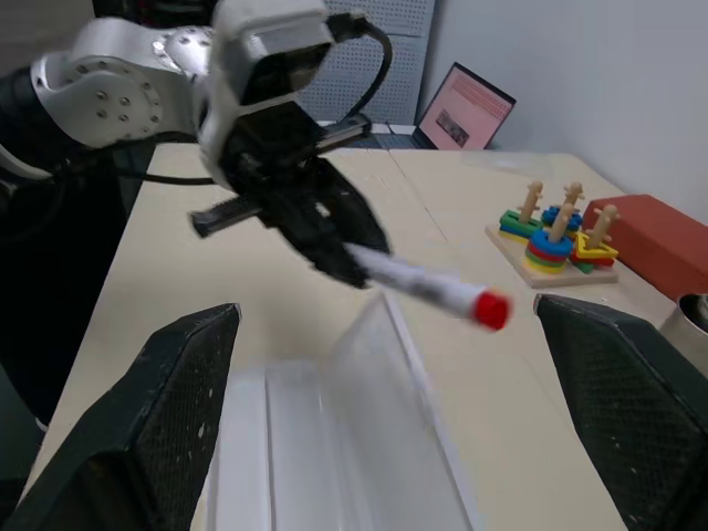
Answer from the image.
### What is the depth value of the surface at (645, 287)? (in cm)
Roughly 55.6 centimetres.

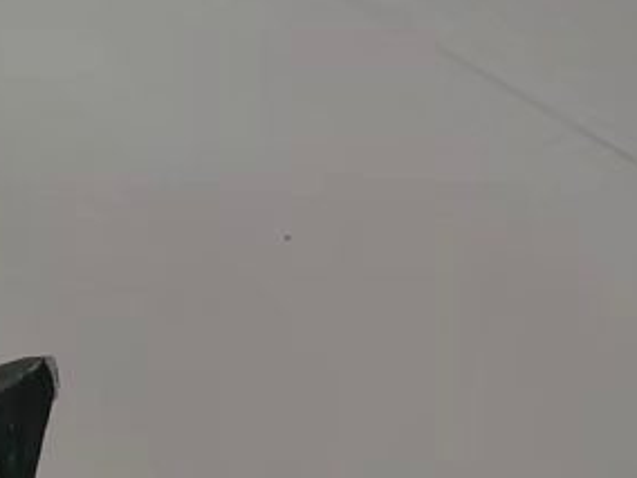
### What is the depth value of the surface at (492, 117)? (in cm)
Roughly 30.3 centimetres.

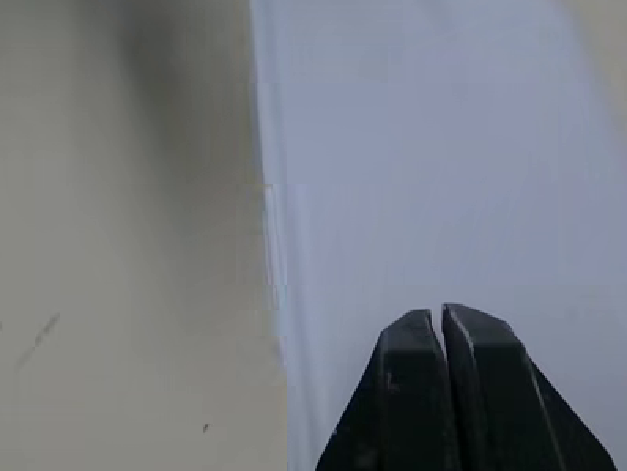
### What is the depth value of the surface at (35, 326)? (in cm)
Roughly 18.3 centimetres.

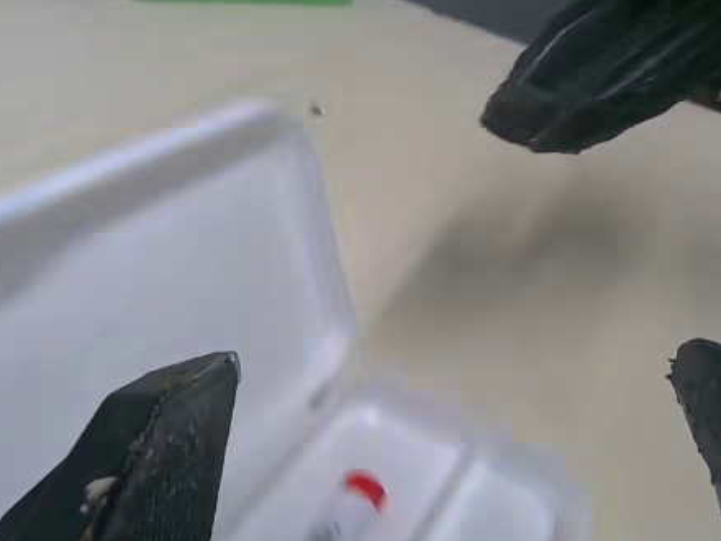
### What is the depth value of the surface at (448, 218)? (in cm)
Roughly 33.0 centimetres.

